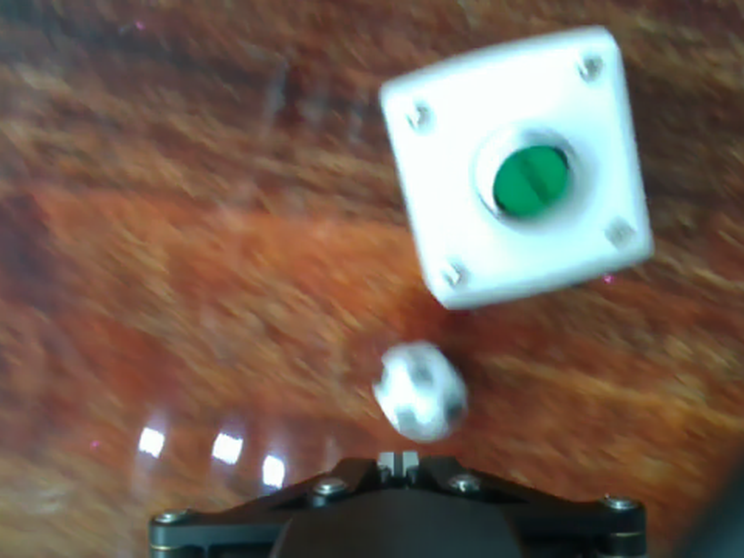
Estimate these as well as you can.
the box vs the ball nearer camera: the box
